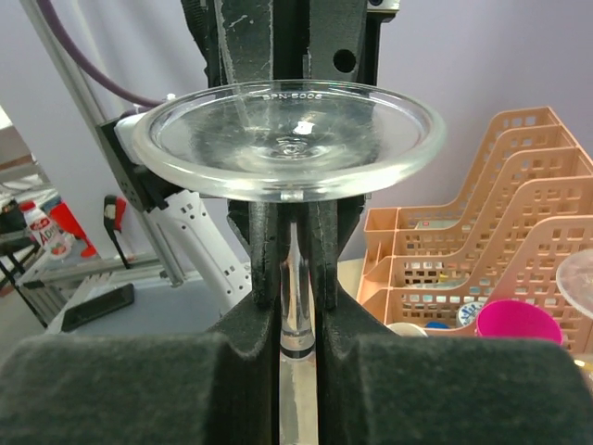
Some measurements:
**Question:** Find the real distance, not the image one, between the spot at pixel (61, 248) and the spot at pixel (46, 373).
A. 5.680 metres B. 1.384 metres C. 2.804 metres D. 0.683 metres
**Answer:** B

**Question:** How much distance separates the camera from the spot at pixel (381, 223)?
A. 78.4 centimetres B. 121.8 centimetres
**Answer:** A

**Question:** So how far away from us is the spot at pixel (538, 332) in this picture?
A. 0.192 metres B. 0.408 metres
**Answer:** B

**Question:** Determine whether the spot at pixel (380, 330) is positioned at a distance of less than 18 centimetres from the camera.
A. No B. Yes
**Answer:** B

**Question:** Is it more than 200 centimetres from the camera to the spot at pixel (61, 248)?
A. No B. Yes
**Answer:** A

